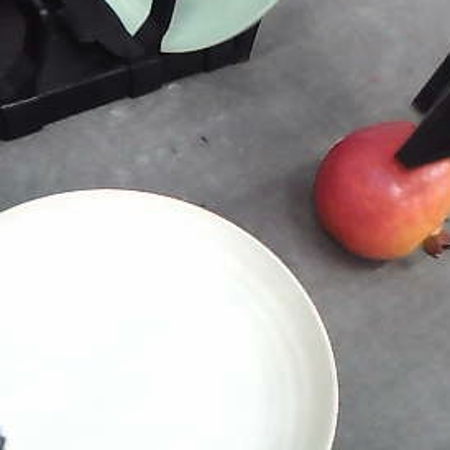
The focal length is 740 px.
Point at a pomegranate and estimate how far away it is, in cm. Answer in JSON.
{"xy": [381, 207], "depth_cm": 41.1}
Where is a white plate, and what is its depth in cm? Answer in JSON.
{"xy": [145, 352], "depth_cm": 37.7}
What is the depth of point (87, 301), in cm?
38.6
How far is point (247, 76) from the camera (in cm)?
53.1
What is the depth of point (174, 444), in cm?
35.3
